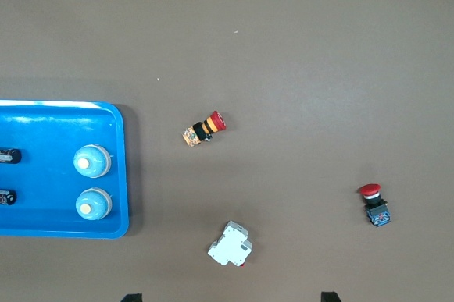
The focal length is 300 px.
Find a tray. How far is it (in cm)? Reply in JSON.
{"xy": [49, 130], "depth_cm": 58.5}
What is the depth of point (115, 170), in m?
0.598
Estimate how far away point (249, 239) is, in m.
0.620
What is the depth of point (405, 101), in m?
0.556
